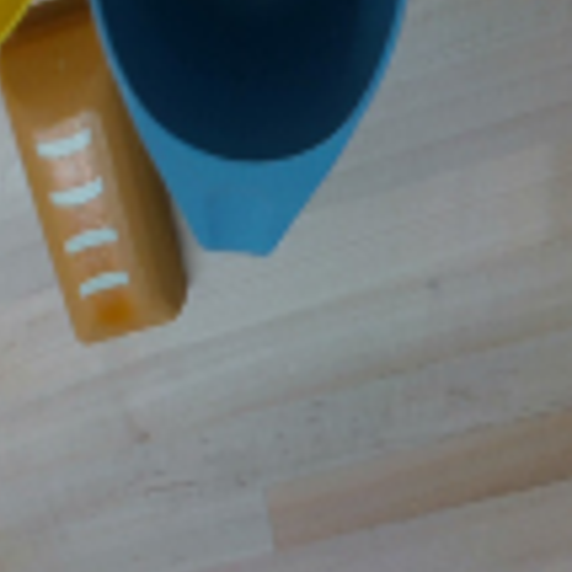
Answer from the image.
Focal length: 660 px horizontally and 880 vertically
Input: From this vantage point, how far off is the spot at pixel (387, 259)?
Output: 0.294 m
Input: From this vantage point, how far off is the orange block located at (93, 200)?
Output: 0.255 m
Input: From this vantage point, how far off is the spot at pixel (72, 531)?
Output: 0.348 m
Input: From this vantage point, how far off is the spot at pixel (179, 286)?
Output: 0.284 m
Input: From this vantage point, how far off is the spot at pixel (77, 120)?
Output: 0.243 m
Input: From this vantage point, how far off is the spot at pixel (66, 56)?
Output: 0.240 m
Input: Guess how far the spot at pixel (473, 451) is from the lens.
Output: 0.336 m
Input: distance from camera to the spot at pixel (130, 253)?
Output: 0.264 m
